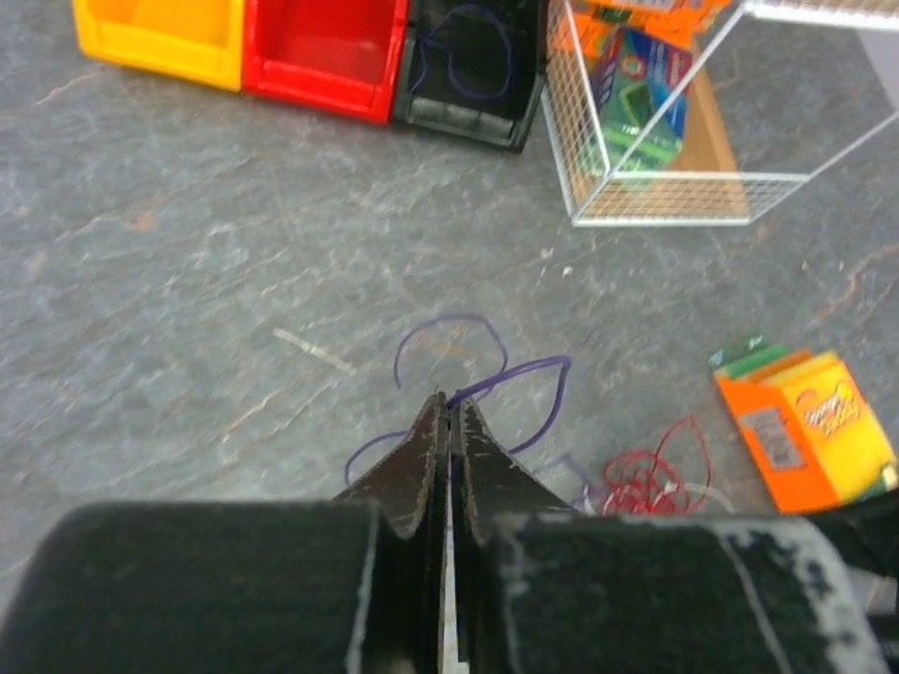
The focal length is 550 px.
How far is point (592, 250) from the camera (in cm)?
50.6
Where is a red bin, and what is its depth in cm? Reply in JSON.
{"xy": [313, 52], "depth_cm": 50.2}
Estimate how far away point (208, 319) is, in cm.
41.1
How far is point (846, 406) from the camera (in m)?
0.435
